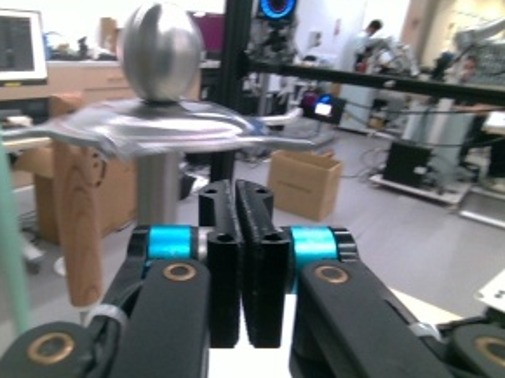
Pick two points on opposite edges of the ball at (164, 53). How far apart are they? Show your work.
True size ≈ 3.1 cm
Edges: (117, 53), (201, 53)
Size in pixels = 201 - 117 = 84 px
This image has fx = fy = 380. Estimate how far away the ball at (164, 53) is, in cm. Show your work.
Distance = focal length * true size / size in pixels = 380 * 3.1 / 84 = 14.0 cm
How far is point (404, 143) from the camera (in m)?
2.925
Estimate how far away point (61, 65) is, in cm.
257.0
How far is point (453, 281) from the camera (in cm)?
191.2
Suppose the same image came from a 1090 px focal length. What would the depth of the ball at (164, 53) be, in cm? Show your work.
Distance = focal length * true size / size in pixels = 1090 * 3.1 / 84 = 40.2 cm
